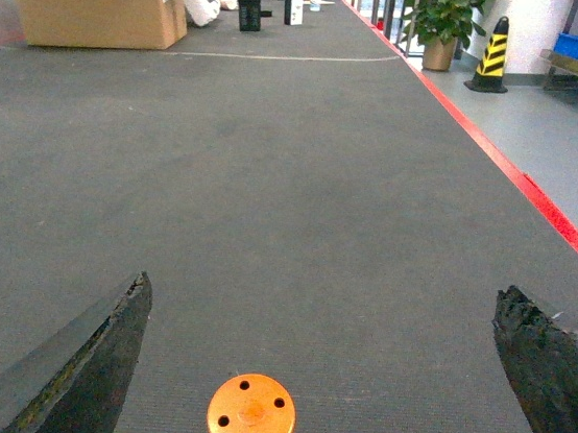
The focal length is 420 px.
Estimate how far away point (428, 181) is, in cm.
61.7
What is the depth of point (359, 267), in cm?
43.9
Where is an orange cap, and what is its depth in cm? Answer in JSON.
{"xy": [251, 409], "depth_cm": 22.0}
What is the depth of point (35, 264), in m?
0.432
